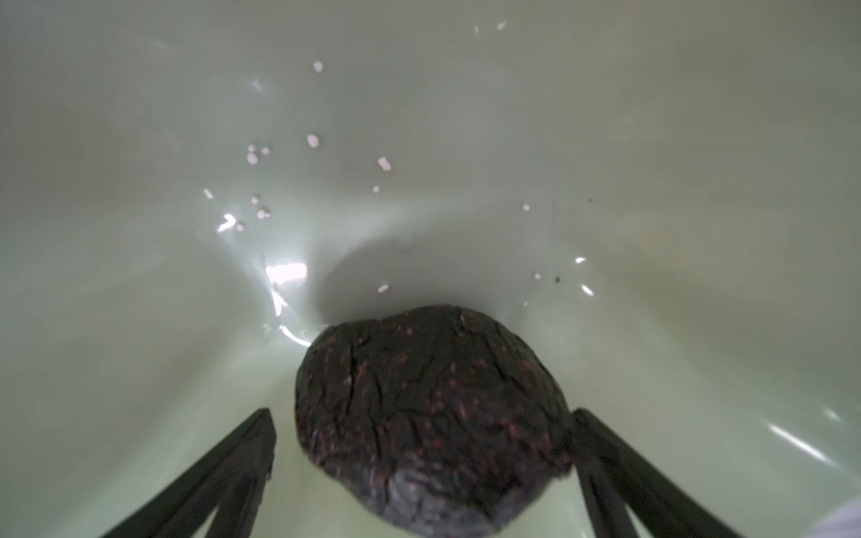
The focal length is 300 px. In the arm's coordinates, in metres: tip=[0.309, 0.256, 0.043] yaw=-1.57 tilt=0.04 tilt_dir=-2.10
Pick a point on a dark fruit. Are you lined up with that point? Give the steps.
Dark fruit: pixel (429, 409)
Spot straight below the gripper: (413, 354)
Error right in the picture ~ 0.003 m
Error up in the picture ~ 0.020 m (measured in the arm's xy plane; from this camera angle, the point appears below the landing spot)
Picture right, in the arm's axes = (cos(yaw), sin(yaw)) = (cos(-1.57), sin(-1.57)) = (0.001, -1.000)
Picture up, in the arm's axes = (-sin(yaw), cos(yaw)) = (1.000, 0.001)
Move = error right * picture right + error up * picture up = 0.003 * (0.001, -1.000) + 0.020 * (1.000, 0.001) = (0.020, -0.003) m
Goal = tip + move = (0.309, 0.256) + (0.020, -0.003) = (0.329, 0.253) m
Distance to move = sqrt(0.020**2 + (-0.003)**2) = 0.02022 m
Lined up (within 0.02 m)? 0.02022 >= 0.02, so no
